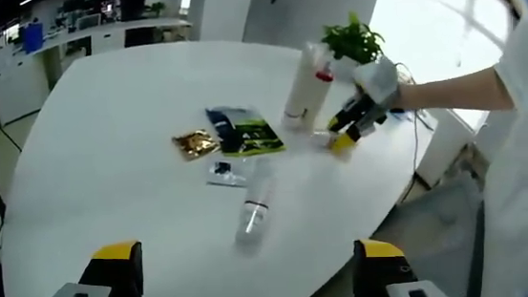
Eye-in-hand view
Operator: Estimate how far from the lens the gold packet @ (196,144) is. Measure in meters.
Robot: 0.329 m
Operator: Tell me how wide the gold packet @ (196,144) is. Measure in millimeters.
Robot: 60 mm
